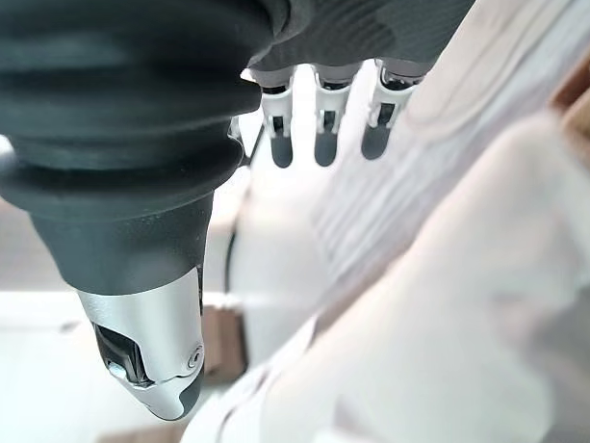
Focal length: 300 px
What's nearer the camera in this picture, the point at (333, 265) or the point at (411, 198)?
point at (411, 198)
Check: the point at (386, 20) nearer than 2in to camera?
No
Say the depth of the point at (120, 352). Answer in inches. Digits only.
4.0
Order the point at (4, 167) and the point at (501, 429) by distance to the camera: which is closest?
point at (4, 167)
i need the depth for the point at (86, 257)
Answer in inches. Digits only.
2.8
